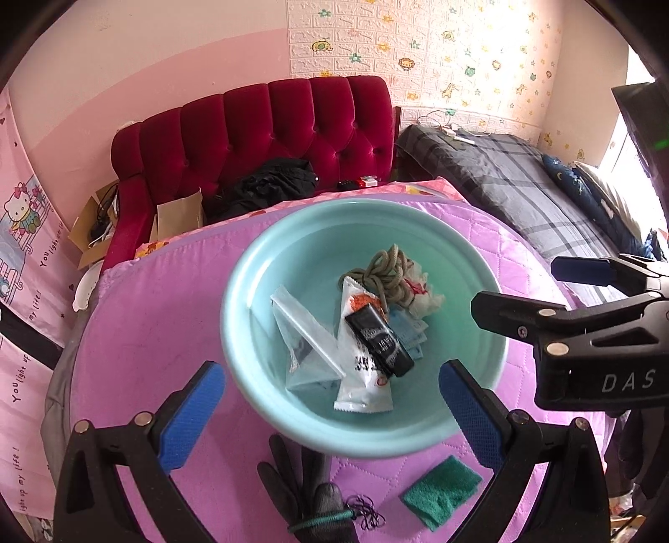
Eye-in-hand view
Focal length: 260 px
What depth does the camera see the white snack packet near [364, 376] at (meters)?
around 0.222 m
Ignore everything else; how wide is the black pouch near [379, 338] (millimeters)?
around 30 mm
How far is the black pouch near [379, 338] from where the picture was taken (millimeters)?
around 232 mm
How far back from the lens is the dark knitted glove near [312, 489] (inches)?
around 7.0 in
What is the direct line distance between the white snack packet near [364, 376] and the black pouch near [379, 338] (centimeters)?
around 3.7 cm
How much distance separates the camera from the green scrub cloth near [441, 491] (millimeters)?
around 186 mm
